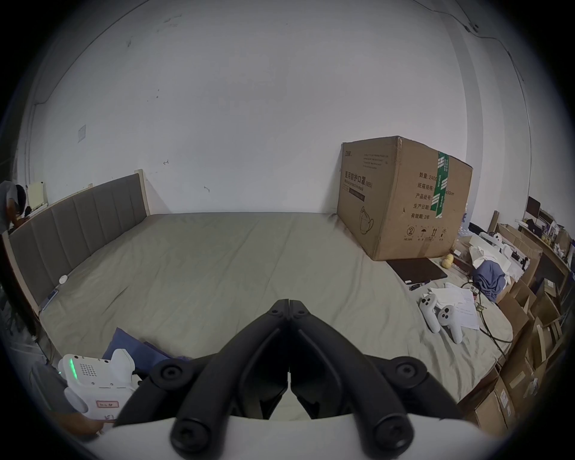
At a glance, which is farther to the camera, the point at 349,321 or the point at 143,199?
the point at 143,199

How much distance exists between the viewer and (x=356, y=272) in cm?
57.6

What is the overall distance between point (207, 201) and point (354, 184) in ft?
3.22

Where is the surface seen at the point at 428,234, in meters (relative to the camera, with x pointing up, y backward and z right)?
(-0.018, -0.598, 0.637)

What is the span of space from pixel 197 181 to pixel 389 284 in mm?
1262

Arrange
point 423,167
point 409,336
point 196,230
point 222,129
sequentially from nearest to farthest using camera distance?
point 409,336 < point 423,167 < point 196,230 < point 222,129

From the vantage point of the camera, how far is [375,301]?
44.0cm

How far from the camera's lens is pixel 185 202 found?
1.13 m

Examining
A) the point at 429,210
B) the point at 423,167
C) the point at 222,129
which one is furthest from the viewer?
the point at 222,129

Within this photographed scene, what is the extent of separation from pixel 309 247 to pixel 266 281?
0.28 m

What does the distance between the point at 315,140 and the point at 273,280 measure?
0.90 meters

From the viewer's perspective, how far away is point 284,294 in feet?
1.56

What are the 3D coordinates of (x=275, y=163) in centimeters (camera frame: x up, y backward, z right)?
(43.5, -105.1, -7.5)

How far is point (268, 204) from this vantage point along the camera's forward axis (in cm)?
116.4

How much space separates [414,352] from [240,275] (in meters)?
0.56

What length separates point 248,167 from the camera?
105.6 centimetres

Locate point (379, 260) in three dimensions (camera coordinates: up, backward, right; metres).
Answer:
(-0.126, -0.649, 0.393)

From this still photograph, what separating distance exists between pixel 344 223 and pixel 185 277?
0.90m

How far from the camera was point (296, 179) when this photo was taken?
43.26 inches

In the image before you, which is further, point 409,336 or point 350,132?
point 350,132

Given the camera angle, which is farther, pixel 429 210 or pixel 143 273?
pixel 429 210

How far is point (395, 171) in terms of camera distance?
49.8cm

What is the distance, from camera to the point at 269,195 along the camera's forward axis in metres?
1.14
